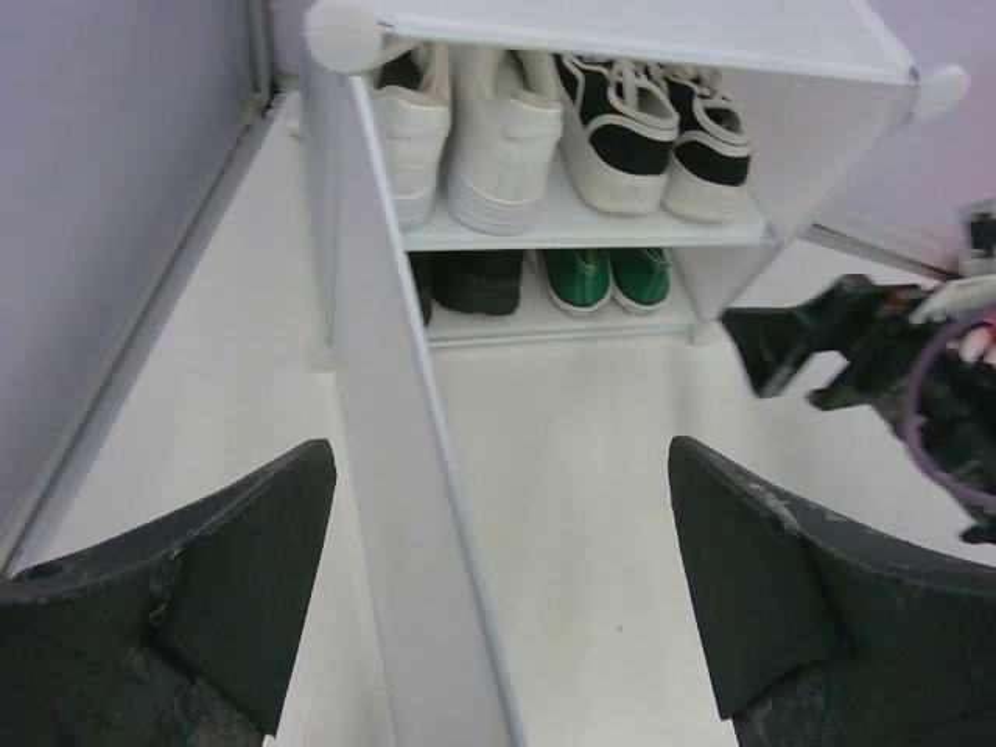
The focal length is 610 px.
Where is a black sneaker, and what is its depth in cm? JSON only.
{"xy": [620, 123], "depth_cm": 48.1}
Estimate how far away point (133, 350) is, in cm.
52.9
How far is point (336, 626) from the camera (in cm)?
45.1
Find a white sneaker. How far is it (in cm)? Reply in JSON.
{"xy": [509, 125], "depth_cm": 39.9}
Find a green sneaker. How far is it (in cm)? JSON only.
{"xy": [641, 280], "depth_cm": 62.1}
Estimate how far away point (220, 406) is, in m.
0.511
